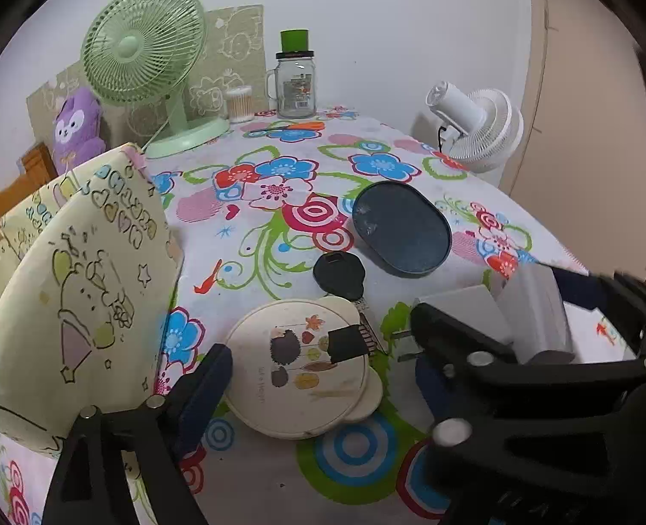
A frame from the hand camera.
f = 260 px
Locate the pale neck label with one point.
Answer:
There isn't a pale neck label in this view.
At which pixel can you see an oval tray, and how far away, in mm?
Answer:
x=401, y=228, 167 millimetres
